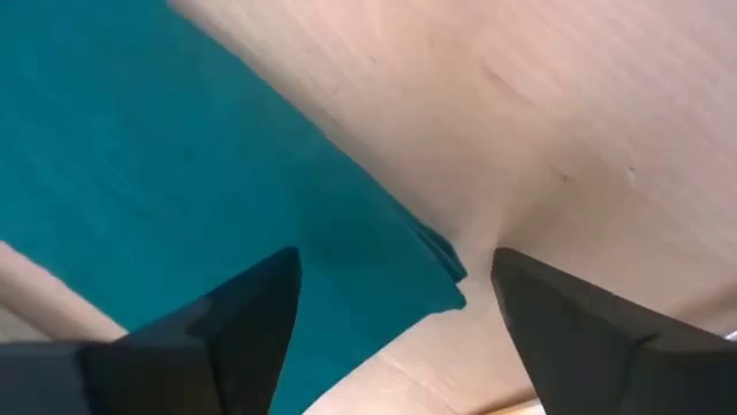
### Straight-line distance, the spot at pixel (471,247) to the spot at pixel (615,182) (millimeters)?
39 mm.

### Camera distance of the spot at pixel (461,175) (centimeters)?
10 cm.

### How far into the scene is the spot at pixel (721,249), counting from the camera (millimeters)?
92 mm.

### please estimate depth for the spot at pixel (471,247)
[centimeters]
11 cm.

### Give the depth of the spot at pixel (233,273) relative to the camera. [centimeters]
13 cm.

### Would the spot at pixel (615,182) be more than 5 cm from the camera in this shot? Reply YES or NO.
YES.

